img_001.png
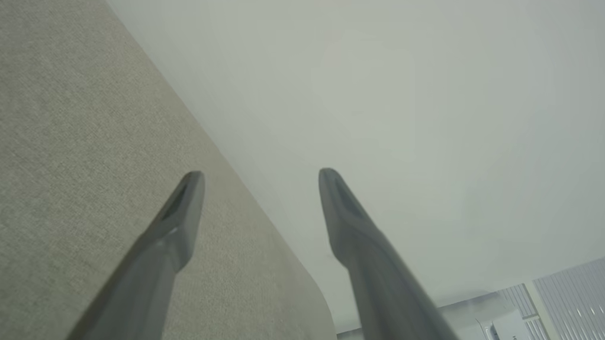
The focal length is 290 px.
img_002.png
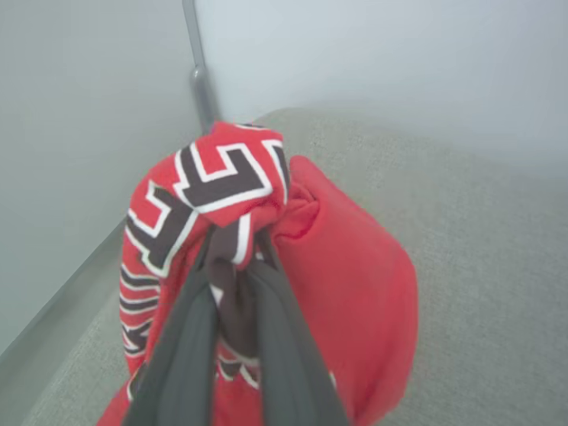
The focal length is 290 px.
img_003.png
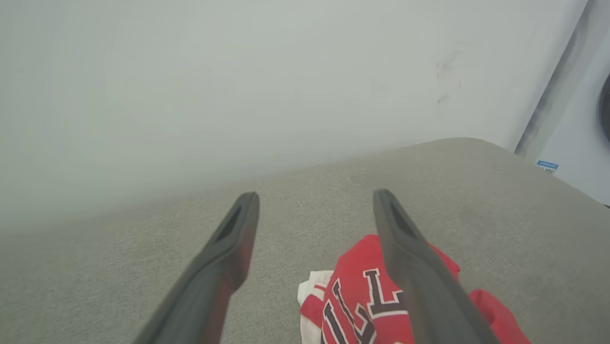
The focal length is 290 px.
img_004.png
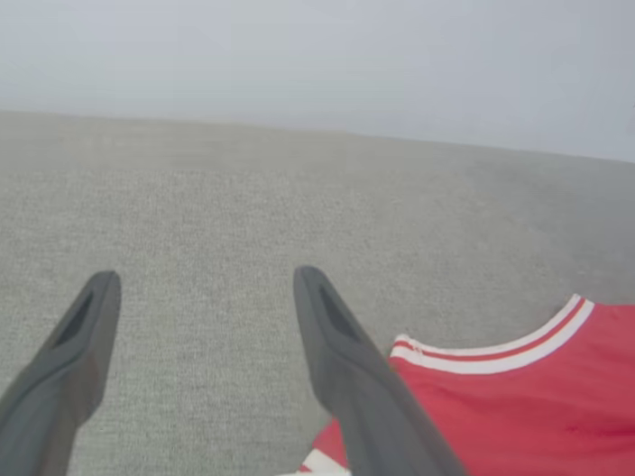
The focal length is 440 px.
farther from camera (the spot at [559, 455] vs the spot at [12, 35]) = The spot at [12, 35].
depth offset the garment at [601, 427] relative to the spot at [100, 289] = 17.7 centimetres.
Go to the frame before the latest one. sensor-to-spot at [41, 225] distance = 54.1 centimetres.
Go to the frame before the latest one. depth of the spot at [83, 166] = 51.8 centimetres.
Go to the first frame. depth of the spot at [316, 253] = 94.6 centimetres.
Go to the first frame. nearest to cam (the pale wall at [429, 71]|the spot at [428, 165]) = The pale wall at [429, 71].
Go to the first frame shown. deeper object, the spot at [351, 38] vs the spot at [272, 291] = The spot at [351, 38].
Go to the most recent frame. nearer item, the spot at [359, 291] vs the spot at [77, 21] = The spot at [359, 291].
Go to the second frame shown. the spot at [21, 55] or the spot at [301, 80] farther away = The spot at [301, 80].
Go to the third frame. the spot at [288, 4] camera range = 50.5 centimetres.
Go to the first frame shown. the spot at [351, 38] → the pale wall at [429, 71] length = 19.5 centimetres.
